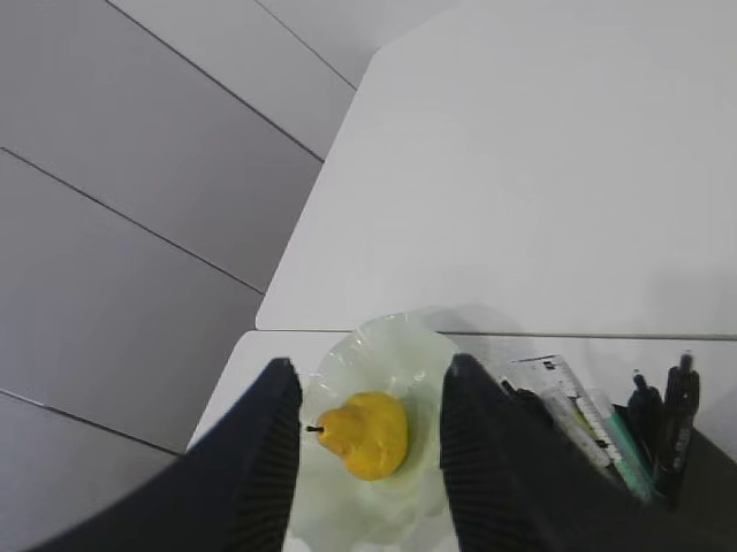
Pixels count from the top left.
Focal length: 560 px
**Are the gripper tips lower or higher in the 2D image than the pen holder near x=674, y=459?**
The gripper tips are higher in the 2D image.

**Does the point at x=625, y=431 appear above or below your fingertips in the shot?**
In the shot, the point at x=625, y=431 is below the fingertips.

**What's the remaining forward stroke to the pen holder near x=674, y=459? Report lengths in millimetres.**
Roughly 86 mm ahead of the tips.

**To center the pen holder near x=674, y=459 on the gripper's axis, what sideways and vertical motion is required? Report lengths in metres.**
The gripper should go 0.136 m to the right and 0.111 m down.

